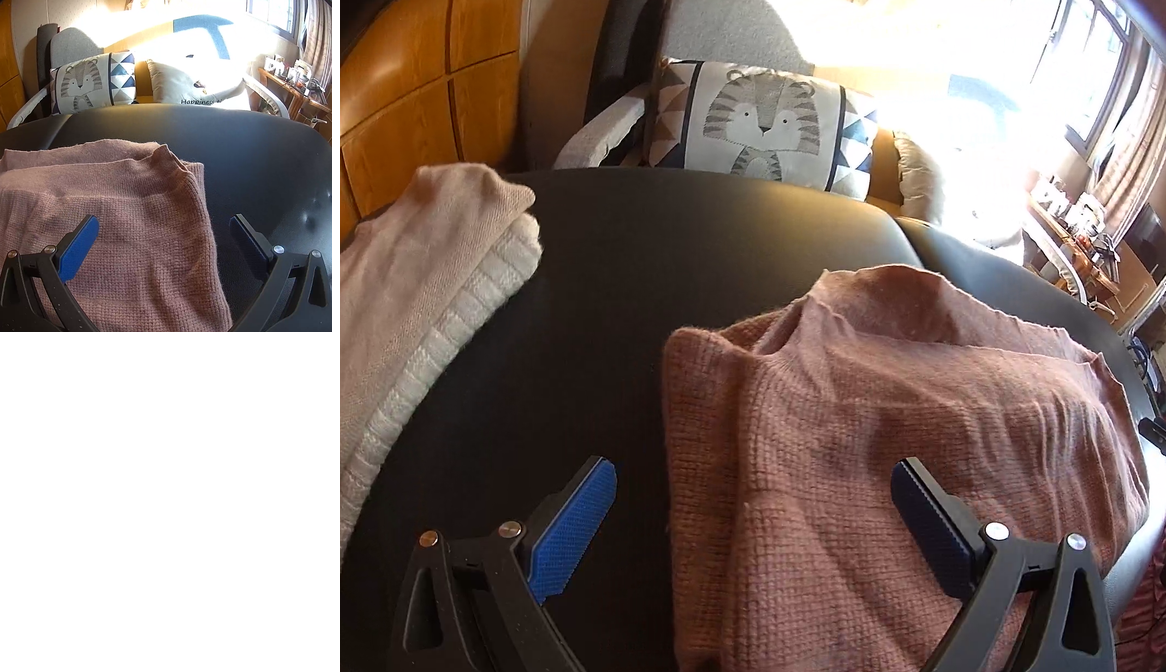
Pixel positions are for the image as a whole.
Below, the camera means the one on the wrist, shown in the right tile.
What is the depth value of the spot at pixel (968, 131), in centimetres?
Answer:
73.5
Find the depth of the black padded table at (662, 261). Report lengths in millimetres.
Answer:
227
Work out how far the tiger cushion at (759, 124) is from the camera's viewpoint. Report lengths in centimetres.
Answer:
63.1
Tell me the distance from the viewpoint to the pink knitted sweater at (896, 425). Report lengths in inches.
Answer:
5.7
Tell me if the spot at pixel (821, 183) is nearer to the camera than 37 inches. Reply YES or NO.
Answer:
YES
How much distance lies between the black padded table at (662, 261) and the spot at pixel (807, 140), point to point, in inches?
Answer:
23.7
